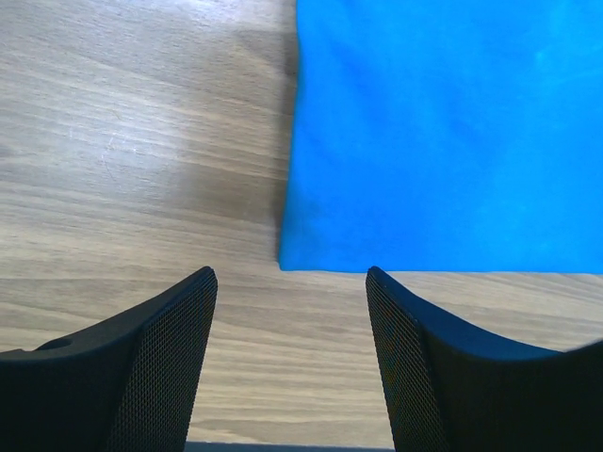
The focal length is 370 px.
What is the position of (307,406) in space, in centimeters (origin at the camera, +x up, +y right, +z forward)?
(-11.9, 0.2, 24.9)

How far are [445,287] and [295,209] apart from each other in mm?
108

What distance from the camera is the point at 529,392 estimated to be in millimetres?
48

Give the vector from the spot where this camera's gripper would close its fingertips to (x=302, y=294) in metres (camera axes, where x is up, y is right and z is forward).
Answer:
(-0.019, 0.005, 0.058)

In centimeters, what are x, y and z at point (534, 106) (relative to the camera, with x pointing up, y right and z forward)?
(6.0, 11.1, 17.6)

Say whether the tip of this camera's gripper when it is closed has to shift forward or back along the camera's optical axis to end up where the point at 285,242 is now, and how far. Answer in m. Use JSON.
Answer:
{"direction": "forward", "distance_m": 0.039}

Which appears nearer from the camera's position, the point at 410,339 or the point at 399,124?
the point at 410,339

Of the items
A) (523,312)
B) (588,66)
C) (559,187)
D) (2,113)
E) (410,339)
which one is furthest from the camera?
(523,312)

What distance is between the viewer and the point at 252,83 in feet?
0.507

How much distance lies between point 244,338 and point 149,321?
0.131 metres

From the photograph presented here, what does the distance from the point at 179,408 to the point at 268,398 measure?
145 mm

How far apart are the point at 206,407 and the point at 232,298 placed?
0.087 meters

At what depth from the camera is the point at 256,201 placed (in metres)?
0.178

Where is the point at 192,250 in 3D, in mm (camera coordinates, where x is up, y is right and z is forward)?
(-10, -56, 185)

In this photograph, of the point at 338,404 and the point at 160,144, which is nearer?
the point at 160,144

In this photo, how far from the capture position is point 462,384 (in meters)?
0.061

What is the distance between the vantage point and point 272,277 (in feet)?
0.652

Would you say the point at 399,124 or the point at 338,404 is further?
the point at 338,404

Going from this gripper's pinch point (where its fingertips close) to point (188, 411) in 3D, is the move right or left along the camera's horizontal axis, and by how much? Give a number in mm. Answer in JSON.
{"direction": "left", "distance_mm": 31}

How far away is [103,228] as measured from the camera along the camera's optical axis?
17.3 cm

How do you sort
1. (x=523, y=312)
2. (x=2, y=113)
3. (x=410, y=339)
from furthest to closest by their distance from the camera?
1. (x=523, y=312)
2. (x=2, y=113)
3. (x=410, y=339)

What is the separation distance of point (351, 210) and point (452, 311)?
10.3 cm

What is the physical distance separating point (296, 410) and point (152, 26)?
23.4 centimetres

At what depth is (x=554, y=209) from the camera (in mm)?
204

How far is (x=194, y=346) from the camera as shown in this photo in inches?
4.78

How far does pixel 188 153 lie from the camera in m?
0.164

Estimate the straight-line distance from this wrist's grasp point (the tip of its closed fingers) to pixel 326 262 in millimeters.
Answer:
51
